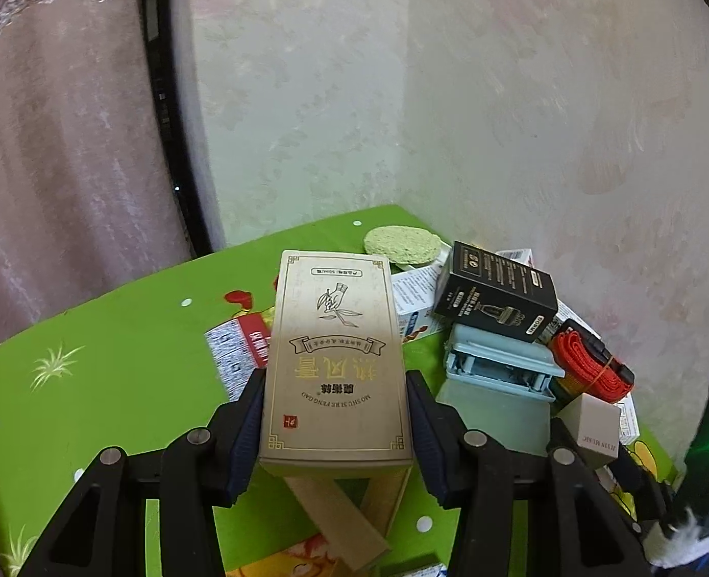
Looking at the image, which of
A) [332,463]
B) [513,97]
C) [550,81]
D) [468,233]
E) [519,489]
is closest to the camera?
[519,489]

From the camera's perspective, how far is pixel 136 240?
43.4 cm

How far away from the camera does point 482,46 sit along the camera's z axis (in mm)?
214

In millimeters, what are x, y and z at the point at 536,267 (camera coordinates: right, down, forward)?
(177, -21, 271)

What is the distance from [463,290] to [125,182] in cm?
47.3

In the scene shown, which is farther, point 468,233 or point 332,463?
point 468,233

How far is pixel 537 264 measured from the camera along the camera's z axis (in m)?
0.27

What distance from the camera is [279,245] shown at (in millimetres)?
337

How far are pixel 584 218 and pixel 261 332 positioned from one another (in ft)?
0.87

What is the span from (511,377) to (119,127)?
0.53 m

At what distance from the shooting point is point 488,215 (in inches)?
11.99

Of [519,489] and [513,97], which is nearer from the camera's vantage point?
[519,489]

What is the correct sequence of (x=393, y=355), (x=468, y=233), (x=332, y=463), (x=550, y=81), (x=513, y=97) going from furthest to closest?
(x=468, y=233), (x=513, y=97), (x=550, y=81), (x=393, y=355), (x=332, y=463)

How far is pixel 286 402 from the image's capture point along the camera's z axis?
9.7 cm

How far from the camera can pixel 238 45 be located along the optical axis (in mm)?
204

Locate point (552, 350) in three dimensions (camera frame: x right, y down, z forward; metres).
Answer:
(0.146, 0.044, 0.196)

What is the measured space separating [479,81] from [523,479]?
31.4cm

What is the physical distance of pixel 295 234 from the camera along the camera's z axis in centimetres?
35.4

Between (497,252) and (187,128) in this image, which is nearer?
(497,252)

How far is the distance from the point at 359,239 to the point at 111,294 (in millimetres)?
286

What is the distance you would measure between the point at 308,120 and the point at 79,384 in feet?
1.11

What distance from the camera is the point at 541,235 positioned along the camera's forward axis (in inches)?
10.01

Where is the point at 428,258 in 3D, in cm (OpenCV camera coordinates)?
(6.9, -2.8, 29.2)
